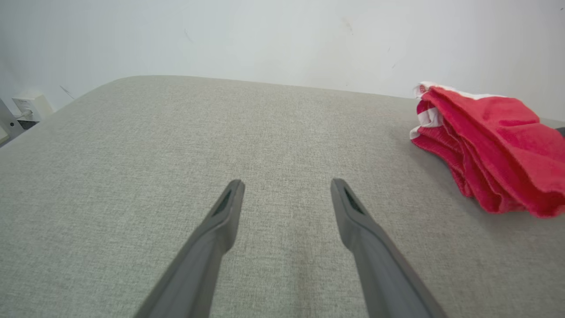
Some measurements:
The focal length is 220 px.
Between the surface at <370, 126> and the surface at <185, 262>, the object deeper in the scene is the surface at <370, 126>.
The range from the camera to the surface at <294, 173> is 19.9 cm.
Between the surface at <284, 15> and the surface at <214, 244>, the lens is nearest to the surface at <214, 244>.
